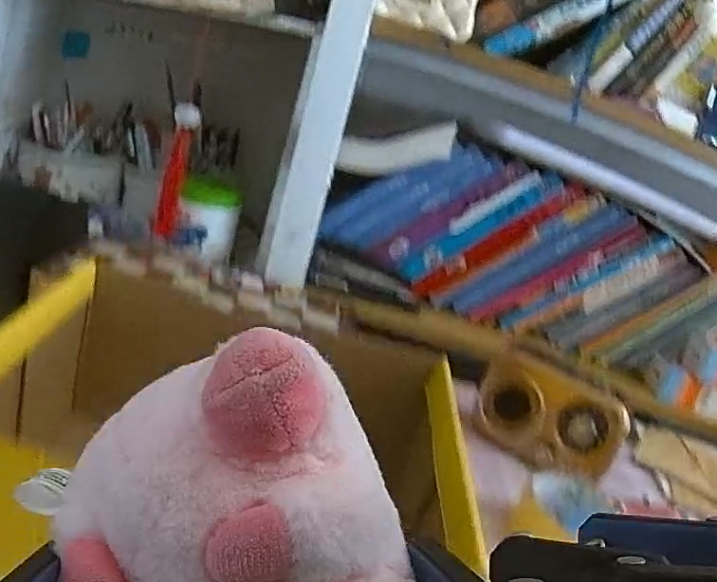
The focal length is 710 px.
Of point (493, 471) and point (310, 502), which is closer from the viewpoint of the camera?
point (310, 502)

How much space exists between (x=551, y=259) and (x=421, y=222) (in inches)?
6.20

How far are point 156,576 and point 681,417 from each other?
31.50 inches

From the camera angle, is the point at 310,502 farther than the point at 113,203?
No

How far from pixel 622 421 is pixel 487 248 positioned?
0.286 meters

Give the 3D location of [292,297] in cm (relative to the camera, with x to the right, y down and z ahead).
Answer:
(-6.4, 0.6, 68.9)

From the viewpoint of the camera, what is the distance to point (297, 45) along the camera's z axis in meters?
0.908

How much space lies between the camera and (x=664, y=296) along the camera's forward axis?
0.810 meters

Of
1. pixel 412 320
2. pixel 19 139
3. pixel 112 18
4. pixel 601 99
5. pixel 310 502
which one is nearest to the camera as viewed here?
pixel 310 502

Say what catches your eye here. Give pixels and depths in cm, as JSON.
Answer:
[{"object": "pink plush pig", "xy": [244, 541], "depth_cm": 10.5}]

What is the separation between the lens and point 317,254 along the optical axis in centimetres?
75.3

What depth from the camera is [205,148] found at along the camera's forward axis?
0.886m

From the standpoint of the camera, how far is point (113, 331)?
0.442m

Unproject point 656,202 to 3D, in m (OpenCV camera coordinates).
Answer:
(0.342, -0.107, 0.757)

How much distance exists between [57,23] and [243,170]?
345 mm

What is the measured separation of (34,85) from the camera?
870mm

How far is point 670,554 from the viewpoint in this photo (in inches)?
7.45

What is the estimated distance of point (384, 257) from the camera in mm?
796
